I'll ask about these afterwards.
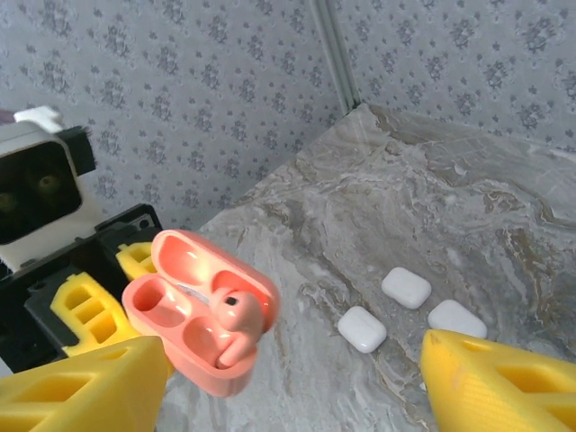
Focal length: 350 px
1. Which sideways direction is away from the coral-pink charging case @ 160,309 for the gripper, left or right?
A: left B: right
B
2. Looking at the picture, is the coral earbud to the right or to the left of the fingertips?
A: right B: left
B
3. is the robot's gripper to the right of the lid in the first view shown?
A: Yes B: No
A
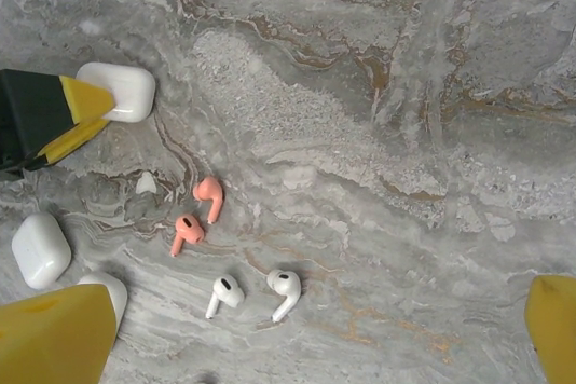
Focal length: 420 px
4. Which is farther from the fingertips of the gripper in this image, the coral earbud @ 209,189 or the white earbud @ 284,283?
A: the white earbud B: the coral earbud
B
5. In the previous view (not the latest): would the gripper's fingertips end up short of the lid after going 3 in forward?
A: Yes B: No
B
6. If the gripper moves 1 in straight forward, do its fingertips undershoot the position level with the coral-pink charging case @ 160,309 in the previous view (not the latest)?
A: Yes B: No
A
